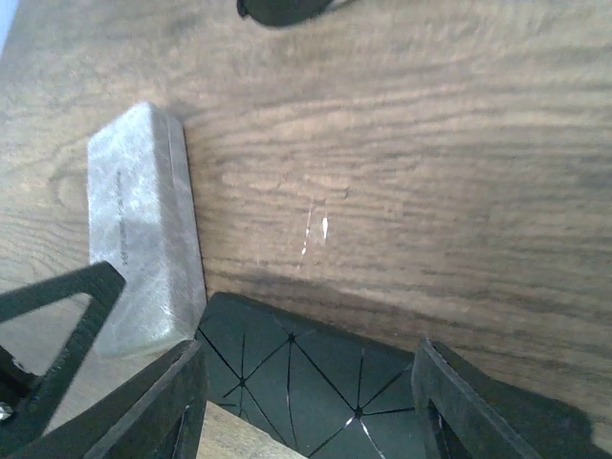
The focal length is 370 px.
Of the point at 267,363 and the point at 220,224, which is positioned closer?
the point at 267,363

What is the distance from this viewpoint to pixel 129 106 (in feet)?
1.041

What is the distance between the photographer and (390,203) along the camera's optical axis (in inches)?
7.53

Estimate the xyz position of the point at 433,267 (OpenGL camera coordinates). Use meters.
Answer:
(0.061, -0.018, -0.175)

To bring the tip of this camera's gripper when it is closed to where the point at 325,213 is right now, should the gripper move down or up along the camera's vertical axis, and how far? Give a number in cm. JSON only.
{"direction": "up", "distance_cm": 4.3}

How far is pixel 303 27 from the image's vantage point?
24.6 centimetres

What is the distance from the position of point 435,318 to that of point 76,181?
0.318 meters

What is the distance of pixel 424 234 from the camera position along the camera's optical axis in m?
0.180

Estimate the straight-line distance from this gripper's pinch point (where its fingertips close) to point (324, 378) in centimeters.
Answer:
6.5

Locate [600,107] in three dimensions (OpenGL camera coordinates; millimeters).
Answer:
(126, 52, -157)

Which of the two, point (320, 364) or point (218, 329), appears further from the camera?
point (218, 329)

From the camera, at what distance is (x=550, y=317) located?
149 millimetres

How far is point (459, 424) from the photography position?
0.247 feet

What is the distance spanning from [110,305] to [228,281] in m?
0.073

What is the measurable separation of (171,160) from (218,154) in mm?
31

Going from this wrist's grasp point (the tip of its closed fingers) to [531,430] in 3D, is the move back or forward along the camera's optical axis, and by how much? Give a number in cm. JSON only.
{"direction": "back", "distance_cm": 4.0}

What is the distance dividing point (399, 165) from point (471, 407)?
143 mm

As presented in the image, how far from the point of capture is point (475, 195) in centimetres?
17.3

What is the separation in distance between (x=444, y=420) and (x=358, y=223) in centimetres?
12.4

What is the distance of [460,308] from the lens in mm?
165

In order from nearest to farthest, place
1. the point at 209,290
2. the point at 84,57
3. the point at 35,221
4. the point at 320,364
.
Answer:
the point at 320,364
the point at 209,290
the point at 35,221
the point at 84,57

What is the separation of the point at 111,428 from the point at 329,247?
0.152 meters

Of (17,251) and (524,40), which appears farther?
(17,251)

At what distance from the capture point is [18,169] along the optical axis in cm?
38.6

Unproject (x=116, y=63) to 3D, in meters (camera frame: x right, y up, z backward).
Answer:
(-0.174, 0.154, -0.342)

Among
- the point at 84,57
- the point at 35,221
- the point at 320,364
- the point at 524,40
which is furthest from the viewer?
the point at 84,57

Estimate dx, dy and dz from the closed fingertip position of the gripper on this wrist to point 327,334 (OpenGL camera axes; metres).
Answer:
(0.009, -0.011, -0.067)
